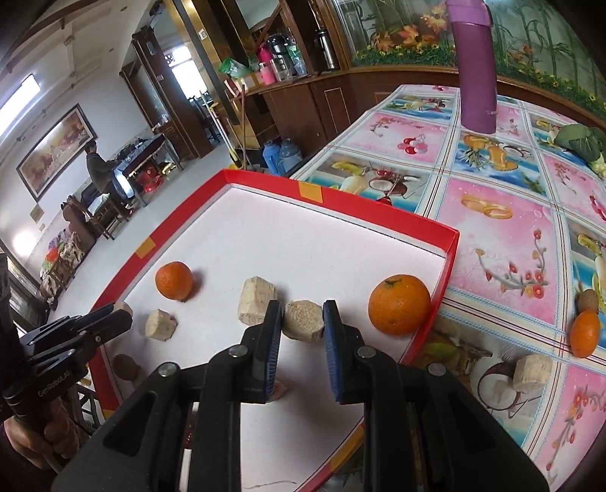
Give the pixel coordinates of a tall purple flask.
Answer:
(475, 67)

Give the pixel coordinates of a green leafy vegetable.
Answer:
(581,141)

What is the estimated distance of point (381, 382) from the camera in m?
0.062

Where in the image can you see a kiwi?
[586,299]

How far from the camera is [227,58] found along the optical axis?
127.9 cm

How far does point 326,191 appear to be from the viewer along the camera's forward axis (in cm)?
18.5

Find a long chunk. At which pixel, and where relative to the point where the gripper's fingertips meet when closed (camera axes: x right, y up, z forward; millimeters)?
(257,301), offset (-27, 6, 8)

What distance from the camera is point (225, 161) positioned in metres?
2.695

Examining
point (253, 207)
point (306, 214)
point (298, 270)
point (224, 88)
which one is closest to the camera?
point (298, 270)

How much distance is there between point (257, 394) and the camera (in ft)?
0.215

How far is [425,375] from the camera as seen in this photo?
0.063m

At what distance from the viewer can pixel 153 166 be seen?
126.43 inches

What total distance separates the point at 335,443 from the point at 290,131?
1717 millimetres

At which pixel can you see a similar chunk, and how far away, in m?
(303, 327), 0.116 m

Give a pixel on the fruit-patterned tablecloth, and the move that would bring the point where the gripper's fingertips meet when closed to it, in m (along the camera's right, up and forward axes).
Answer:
(492,227), offset (0.162, 0.055, 0.018)

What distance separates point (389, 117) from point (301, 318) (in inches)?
13.97

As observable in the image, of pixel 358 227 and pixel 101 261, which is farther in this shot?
pixel 101 261

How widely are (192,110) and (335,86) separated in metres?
2.833

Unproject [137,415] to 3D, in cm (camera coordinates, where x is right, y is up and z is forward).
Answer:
(-4.9, -5.0, 4.4)

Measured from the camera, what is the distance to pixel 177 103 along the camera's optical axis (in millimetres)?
2627

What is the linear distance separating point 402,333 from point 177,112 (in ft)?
12.570

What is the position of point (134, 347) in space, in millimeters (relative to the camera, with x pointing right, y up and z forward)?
(-157, -92, 164)

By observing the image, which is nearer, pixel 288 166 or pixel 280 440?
pixel 280 440
